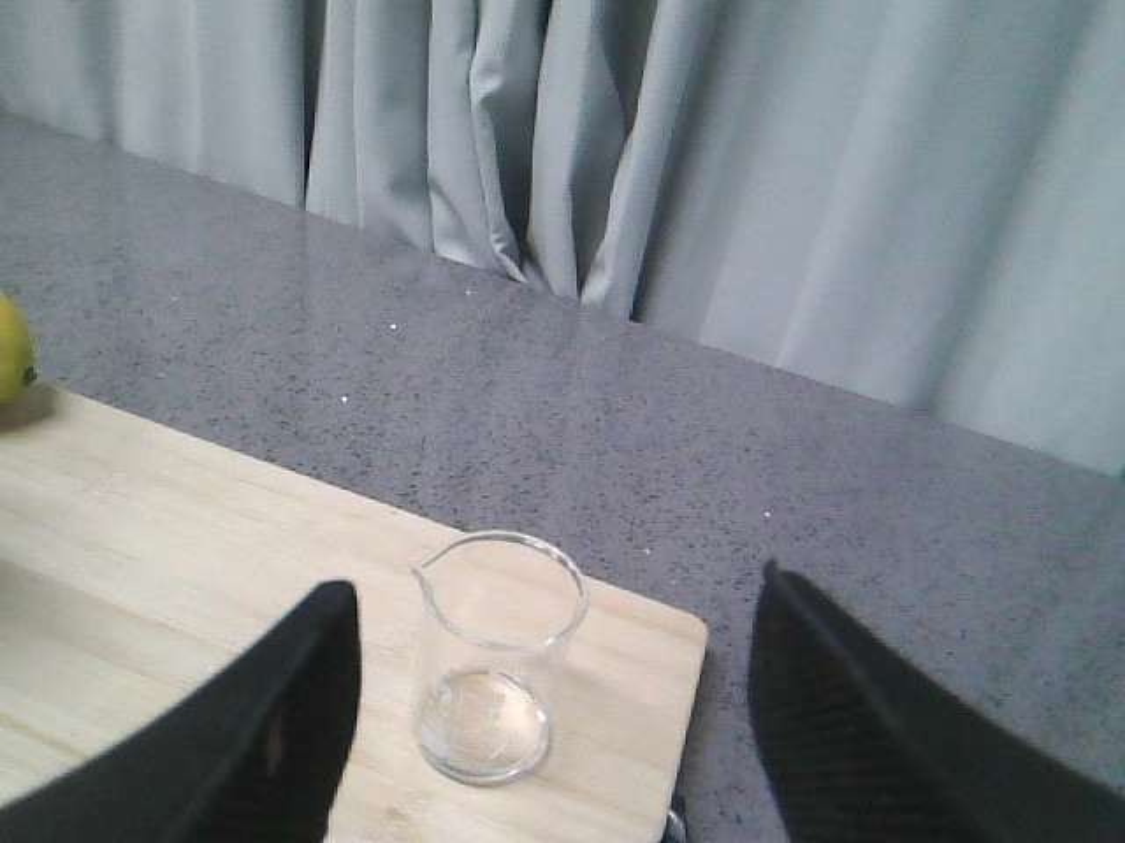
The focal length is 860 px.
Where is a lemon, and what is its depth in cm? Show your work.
Location: (18, 355)
Edge pixels: (18, 308), (18, 392)
Span in the image = 392 - 308 = 84 px
Physical span ~ 3.4 cm
Depth = focal length * physical span / span in the image = 860 * 3.4 / 84 = 34.8 cm
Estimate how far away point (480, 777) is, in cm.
25.8
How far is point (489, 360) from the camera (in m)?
0.537
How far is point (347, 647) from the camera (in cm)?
10.0
